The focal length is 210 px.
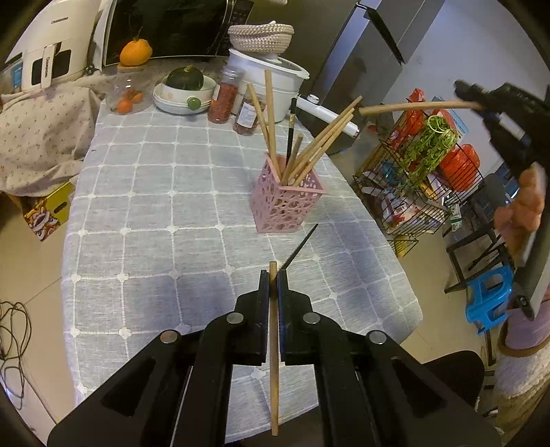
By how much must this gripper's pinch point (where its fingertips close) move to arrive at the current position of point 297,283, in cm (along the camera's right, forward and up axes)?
(3.3, 16.8, -5.0)

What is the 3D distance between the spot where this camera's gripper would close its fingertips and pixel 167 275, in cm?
17.3

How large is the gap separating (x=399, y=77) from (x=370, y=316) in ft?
9.861

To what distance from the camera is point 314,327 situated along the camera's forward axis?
0.073 metres

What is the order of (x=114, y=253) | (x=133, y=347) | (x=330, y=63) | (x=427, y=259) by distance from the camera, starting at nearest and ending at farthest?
(x=133, y=347)
(x=114, y=253)
(x=330, y=63)
(x=427, y=259)

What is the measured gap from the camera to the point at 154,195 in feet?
0.967

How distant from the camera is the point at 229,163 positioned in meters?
0.405

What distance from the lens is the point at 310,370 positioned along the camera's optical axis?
219 millimetres

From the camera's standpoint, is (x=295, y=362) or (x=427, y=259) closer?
(x=295, y=362)

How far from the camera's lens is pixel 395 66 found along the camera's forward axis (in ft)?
2.629

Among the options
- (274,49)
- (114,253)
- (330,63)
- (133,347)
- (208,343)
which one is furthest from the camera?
(330,63)

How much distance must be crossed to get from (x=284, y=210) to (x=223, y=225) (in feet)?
0.306

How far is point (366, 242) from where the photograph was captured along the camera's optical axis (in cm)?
40.9

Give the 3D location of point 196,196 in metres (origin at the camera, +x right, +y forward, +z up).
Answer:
(-0.127, 0.325, 0.045)

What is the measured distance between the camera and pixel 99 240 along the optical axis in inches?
8.54

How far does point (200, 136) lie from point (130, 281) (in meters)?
0.342

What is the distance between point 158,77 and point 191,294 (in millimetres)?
623

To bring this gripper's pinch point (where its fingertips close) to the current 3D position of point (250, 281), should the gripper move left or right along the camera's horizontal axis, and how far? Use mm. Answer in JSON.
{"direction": "left", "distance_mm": 33}

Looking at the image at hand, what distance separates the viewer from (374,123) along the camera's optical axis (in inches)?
89.21

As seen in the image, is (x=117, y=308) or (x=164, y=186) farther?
(x=164, y=186)

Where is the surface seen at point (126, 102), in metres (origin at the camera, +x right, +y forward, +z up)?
(-0.368, 0.363, 0.304)

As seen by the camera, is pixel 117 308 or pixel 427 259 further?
pixel 427 259

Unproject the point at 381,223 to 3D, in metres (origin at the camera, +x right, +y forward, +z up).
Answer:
(0.360, 0.651, 0.004)

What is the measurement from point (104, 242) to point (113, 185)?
4.26 inches

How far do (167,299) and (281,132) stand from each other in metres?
0.506

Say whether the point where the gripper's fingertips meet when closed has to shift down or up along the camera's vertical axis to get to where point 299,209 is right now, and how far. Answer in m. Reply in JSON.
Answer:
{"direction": "up", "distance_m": 0.058}

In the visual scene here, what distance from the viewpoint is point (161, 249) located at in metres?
0.253
